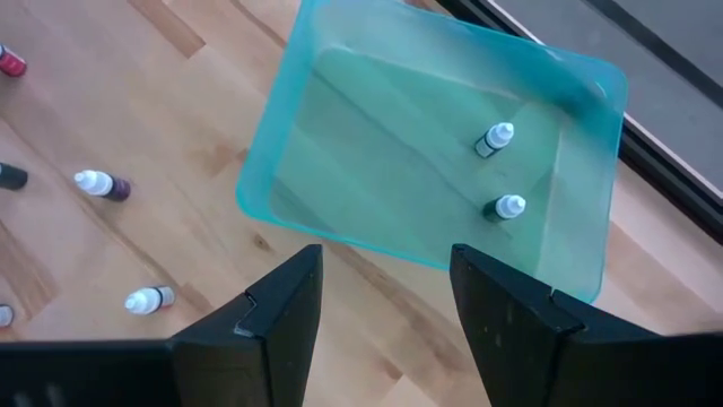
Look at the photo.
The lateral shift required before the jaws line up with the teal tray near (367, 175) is 0.4 cm left.
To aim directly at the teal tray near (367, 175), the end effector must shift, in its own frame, down.
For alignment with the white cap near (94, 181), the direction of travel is left.
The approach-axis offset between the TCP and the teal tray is 21.0 cm.
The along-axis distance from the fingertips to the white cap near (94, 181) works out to 15.4 cm.
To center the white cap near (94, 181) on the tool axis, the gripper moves 20.2 cm left and 2.3 cm down.
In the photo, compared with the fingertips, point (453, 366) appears lower.
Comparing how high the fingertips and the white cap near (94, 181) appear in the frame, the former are lower.
